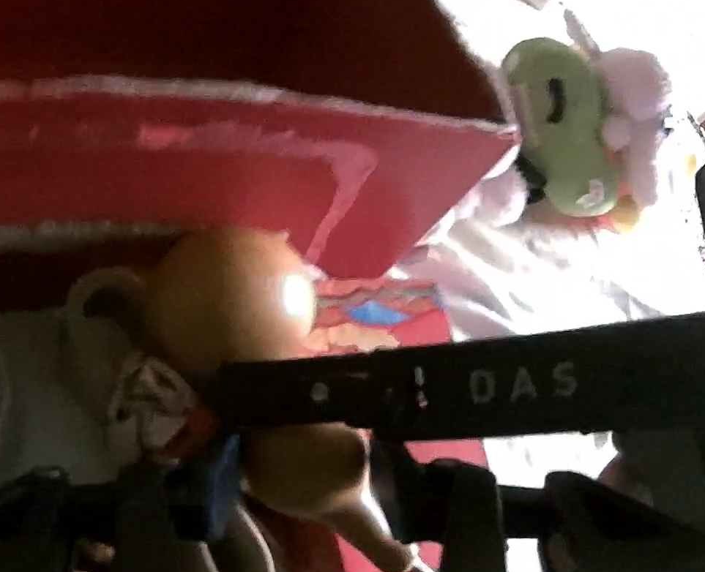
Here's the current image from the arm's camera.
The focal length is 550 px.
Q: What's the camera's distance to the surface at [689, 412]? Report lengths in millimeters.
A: 74 mm
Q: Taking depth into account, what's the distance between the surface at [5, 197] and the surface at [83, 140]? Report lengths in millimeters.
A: 33 mm
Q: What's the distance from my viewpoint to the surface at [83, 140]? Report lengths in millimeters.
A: 130 mm
